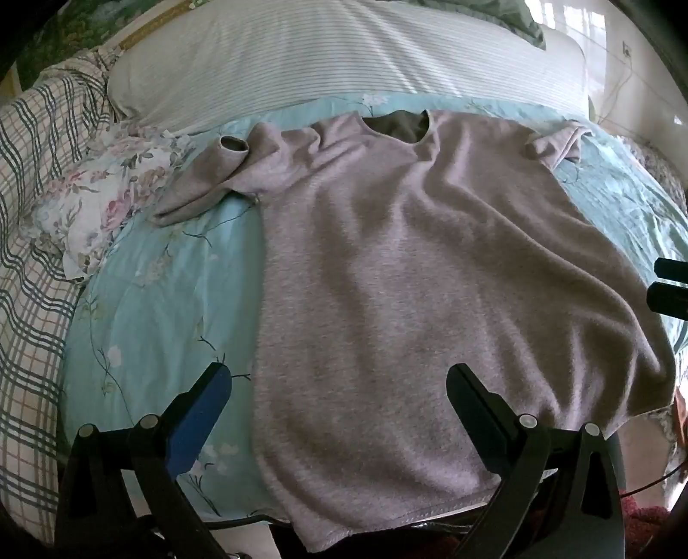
- How much distance separates the camera from the spot at pixel <223, 359> in cm? Roughly is fine. Format: JSON
- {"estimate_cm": 22}
- How much distance lies between the spot at pixel <296, 500> and the spot at pixel <352, 277>, point to point in cm? Roughly is fine. Format: JSON
- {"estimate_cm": 20}
- depth from camera for the spot at pixel <436, 432>
Report lengths in cm. Roughly is fine. Format: JSON
- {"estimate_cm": 17}
- Say the depth of the spot at pixel <487, 153>. Report lengths in cm. Roughly is fine. Format: JSON
- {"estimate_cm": 37}
- How far away does the spot at pixel <296, 500> sit from the point where this was shot in cm? Roughly is fine. Format: JSON
- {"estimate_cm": 15}
- What's the camera depth reading for the spot at pixel <352, 277> in cm? Roughly is fine. Format: JSON
- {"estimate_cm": 25}
- From the camera, how far is the spot at pixel <394, 338> in cm? Roughly is fine. Format: JSON
- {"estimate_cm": 21}
- How far does the camera sit from the spot at pixel <250, 345> in cm? Roughly is fine. Format: JSON
- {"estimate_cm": 23}
